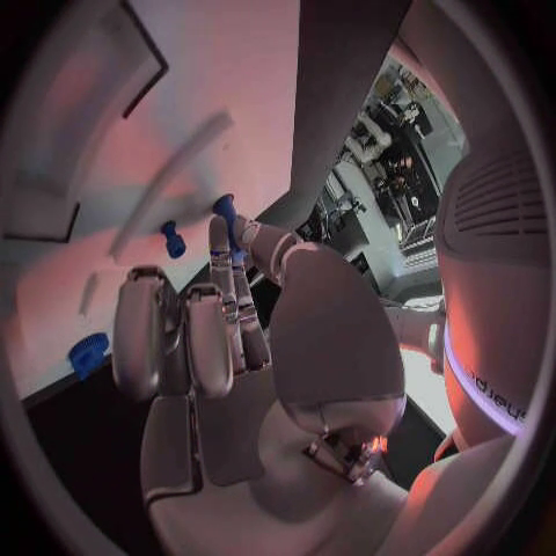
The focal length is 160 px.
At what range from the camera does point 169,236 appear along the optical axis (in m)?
0.09

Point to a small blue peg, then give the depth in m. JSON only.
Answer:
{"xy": [226, 210], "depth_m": 0.121}

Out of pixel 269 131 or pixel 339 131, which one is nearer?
pixel 269 131

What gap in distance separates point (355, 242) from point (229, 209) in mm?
1509

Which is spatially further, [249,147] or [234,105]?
[249,147]

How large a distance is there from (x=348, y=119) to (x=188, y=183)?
20.0 cm

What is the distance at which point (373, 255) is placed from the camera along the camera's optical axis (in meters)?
2.60

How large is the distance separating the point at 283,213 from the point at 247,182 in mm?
188

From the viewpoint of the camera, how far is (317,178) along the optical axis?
0.923 ft

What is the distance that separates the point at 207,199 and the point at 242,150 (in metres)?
0.04

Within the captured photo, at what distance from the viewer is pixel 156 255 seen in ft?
0.38

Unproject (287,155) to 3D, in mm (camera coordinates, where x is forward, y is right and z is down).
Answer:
(147, 14, -103)

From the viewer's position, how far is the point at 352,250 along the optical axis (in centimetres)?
140.1

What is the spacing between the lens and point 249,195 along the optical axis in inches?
6.32

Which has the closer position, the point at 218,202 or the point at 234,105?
the point at 234,105

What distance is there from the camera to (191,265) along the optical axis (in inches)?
7.62

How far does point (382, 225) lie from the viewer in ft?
8.15

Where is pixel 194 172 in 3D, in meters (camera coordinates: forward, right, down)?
(0.082, -0.051, -0.053)
